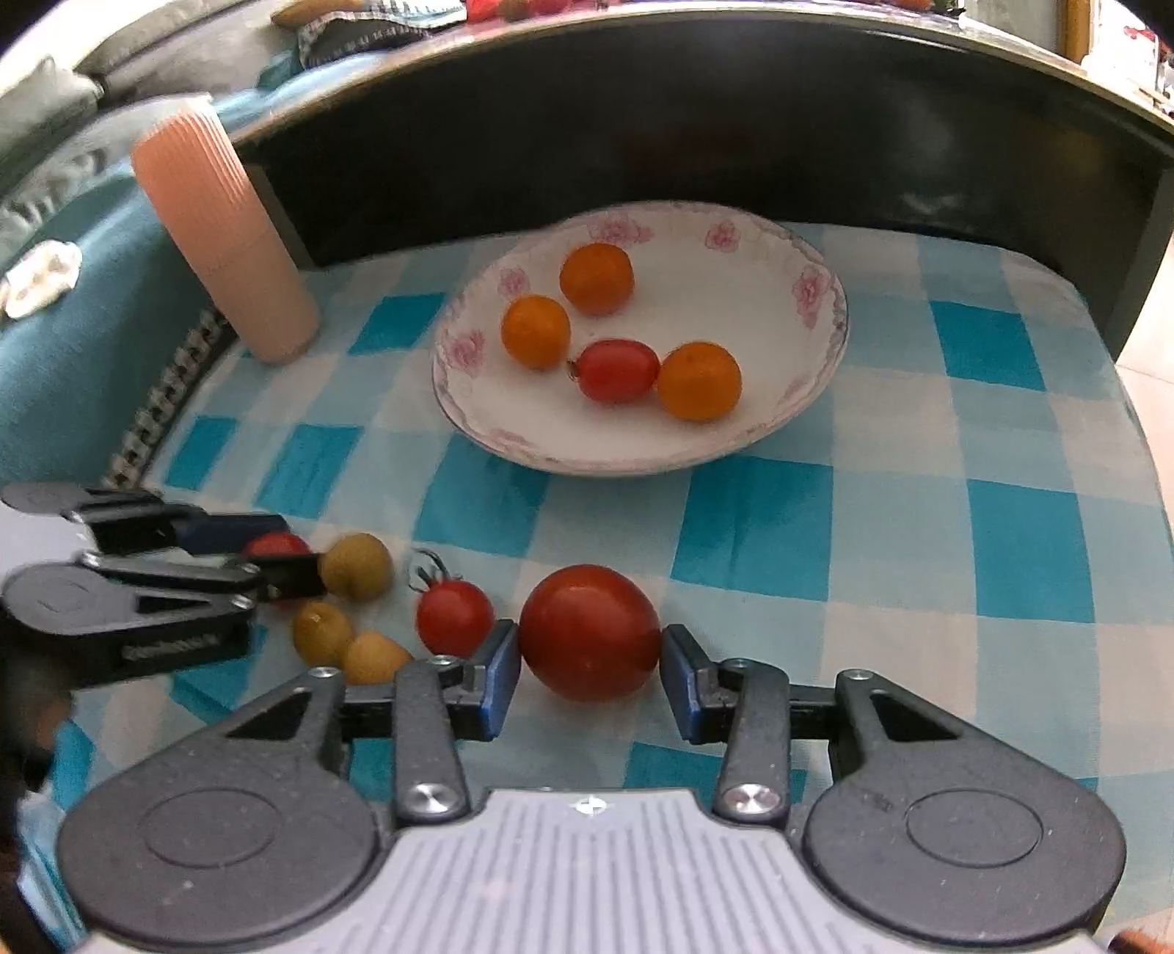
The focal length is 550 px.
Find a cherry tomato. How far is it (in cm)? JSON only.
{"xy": [588, 630], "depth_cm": 12.6}
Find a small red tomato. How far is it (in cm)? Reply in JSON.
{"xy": [454, 610], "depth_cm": 17.3}
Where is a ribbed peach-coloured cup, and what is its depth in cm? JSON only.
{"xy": [189, 170], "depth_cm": 19.2}
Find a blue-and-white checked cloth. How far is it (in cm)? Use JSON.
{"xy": [960, 528], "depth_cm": 16.7}
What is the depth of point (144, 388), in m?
0.28
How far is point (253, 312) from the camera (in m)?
0.28
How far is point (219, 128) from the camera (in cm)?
19.7
